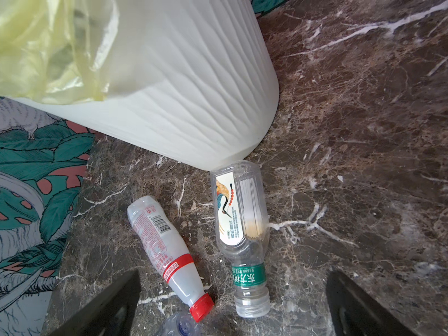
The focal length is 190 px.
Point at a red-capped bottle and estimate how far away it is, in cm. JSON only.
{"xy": [163, 247], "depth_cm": 27.7}
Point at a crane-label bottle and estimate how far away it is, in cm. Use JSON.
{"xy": [238, 221], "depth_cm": 21.1}
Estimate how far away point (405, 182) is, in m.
0.192
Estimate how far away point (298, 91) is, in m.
0.284
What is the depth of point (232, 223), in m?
0.214
